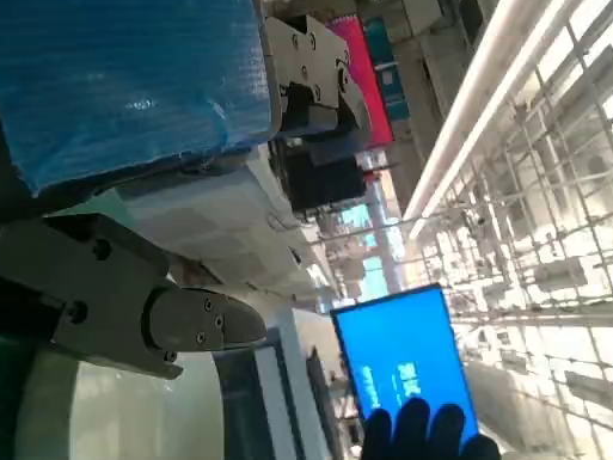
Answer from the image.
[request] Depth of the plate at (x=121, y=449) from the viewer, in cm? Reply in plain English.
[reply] Close to 36 cm.
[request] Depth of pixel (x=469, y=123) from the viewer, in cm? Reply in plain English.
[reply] Close to 488 cm.
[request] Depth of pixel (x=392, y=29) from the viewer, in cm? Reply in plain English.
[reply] Close to 535 cm.
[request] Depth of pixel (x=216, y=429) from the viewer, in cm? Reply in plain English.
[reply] Close to 45 cm.
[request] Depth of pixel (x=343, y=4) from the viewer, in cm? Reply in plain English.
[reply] Close to 514 cm.
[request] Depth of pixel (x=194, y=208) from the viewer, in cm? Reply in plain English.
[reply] Close to 202 cm.
